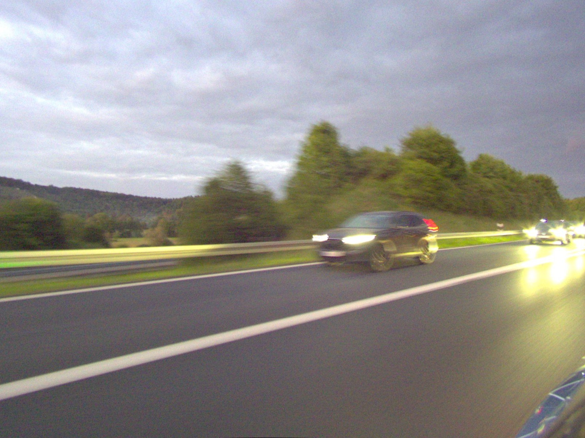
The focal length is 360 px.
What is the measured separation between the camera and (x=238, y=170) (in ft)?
104

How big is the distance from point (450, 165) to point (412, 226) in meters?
31.7

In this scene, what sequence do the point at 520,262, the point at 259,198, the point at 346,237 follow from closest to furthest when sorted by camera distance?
the point at 346,237
the point at 520,262
the point at 259,198

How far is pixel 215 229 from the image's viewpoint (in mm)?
28716

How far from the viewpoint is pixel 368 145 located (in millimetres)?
41878

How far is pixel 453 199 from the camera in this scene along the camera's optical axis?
36.1 m

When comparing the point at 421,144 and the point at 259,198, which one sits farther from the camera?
the point at 421,144

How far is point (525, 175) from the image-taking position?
69710 millimetres

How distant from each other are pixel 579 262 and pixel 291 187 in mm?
18728

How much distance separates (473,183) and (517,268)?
34161 mm

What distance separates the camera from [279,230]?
36445 mm

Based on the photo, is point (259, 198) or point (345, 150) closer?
point (259, 198)

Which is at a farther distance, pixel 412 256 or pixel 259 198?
pixel 259 198

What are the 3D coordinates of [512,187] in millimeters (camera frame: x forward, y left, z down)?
(61643, -35760, -4954)

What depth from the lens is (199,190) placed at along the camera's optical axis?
29865 mm

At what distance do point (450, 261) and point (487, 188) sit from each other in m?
36.6

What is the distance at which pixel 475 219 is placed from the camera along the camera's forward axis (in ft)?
125

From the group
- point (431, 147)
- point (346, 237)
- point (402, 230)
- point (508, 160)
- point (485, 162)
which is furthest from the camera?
point (508, 160)

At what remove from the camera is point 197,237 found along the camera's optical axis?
27.7 meters

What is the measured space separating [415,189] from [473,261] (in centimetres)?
2142

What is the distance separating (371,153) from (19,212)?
5251 cm

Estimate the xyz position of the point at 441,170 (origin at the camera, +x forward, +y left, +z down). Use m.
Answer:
(38.31, -15.26, -4.82)

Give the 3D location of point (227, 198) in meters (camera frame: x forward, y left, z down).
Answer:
(30.06, 5.41, -1.67)
